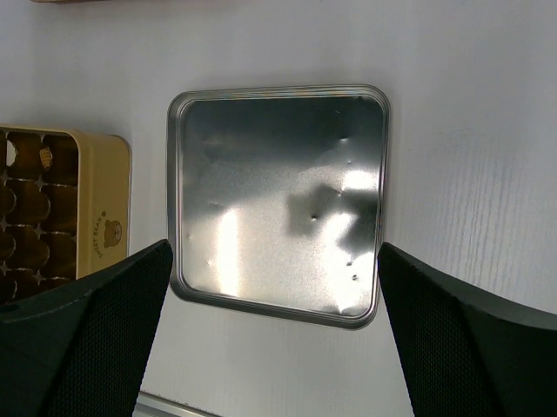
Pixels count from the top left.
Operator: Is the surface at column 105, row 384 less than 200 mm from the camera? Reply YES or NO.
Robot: YES
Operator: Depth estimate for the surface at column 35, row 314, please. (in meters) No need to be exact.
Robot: Approx. 0.07 m
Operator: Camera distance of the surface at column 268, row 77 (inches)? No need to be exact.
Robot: Approx. 11 in
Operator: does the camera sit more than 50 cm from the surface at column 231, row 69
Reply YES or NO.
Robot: NO
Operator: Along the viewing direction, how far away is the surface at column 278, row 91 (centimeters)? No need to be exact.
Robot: Approx. 27 cm
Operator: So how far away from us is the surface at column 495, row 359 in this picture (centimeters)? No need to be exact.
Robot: Approx. 7 cm
